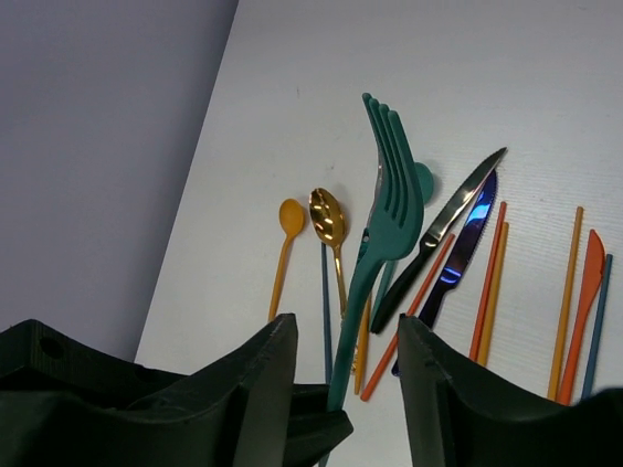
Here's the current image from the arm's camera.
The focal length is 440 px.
**What's the z-distance of the black knife at (471, 188) from the camera (cm)? Return JSON.**
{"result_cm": 40.9}

**Left/right offset of the black knife at (471, 188) with respect to the end effector (cm)? Return JSON. Use signs: + is right.**
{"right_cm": 11.7}

